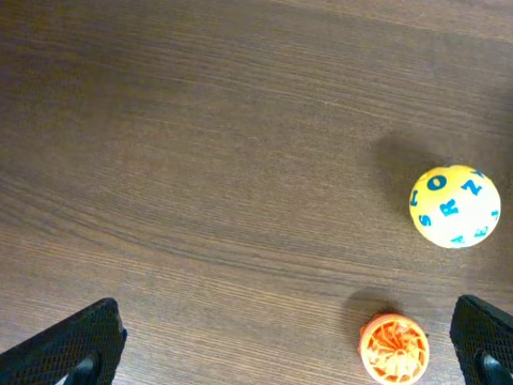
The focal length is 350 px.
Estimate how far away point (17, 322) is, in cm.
29.9
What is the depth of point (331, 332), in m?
0.29
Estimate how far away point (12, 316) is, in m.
0.30
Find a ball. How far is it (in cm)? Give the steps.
Location: (455, 206)
Edge pixels: (454, 165), (454, 248)
Span in the image = 248 − 165 = 83 px
Actual span ≈ 6.3 cm
Distance = focal length × actual span ÷ span in the image = 350 × 6.3 ÷ 83 = 26.6 cm
